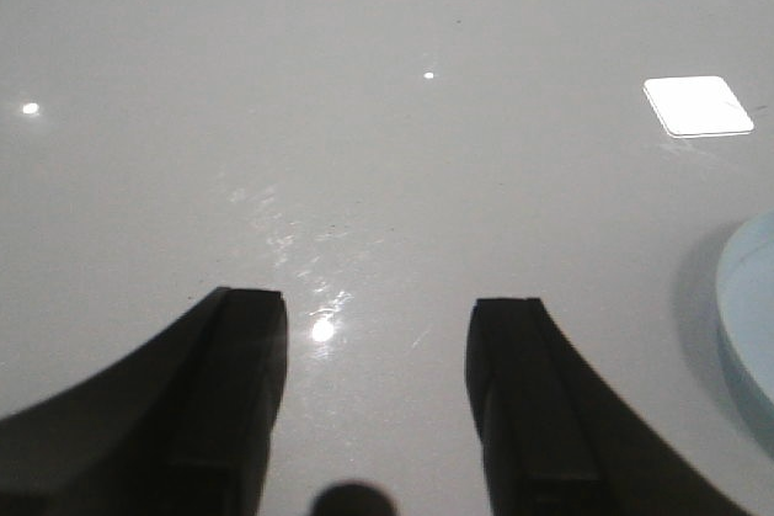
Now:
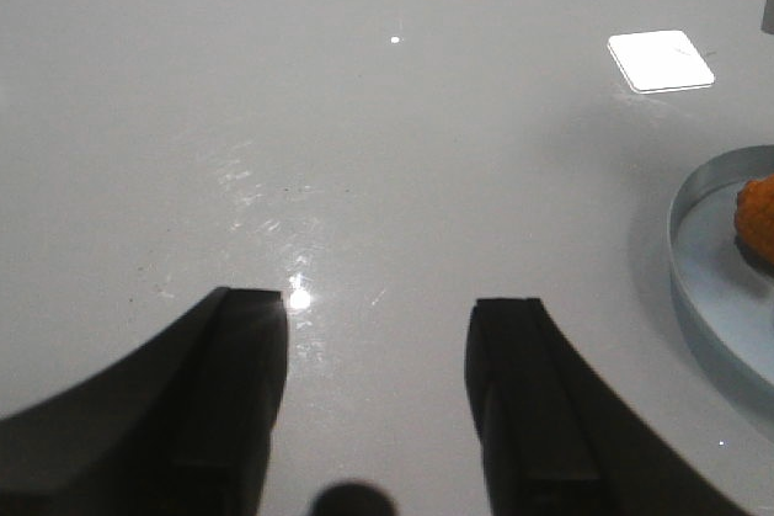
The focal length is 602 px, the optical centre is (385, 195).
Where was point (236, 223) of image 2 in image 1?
[274, 256]
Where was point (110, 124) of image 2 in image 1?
[152, 153]
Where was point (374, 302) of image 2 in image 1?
[411, 342]
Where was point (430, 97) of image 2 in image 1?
[467, 136]
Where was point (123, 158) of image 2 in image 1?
[164, 186]
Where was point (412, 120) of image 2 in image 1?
[450, 158]
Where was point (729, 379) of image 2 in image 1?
out of view
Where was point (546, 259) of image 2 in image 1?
[587, 305]
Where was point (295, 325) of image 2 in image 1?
[332, 363]
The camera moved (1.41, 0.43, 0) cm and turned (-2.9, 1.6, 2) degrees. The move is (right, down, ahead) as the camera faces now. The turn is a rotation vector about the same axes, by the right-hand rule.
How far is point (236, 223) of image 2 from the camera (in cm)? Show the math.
In image 1: (274, 256)
Lens distortion: small
Corrected for the turn = (274, 256) rotated by (2.9, -1.6, -2) degrees = (259, 230)
Parallax in x = 259 - 236 = 23 px
Pixels from centre = 259 - 385 = -126 px
Depth = (focal length * move right - pixels from centre * move ahead) / parallax = (602 * 1.41 - (-126) * 0) / 23 = (848.82 - 0) / 23 = 848.82 / 23 = 36.9 cm
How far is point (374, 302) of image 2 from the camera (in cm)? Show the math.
In image 1: (411, 342)
Lens distortion: small
Corrected for the turn = (411, 342) rotated by (2.9, -1.6, -2) degrees = (399, 309)
Parallax in x = 399 - 374 = 25 px
Pixels from centre = 399 - 385 = 14 px
Depth = (focal length * move right - pixels from centre * move ahead) / parallax = (602 * 1.41 - 14 * 0) / 25 = (848.82 - 0) / 25 = 848.82 / 25 = 34.0 cm
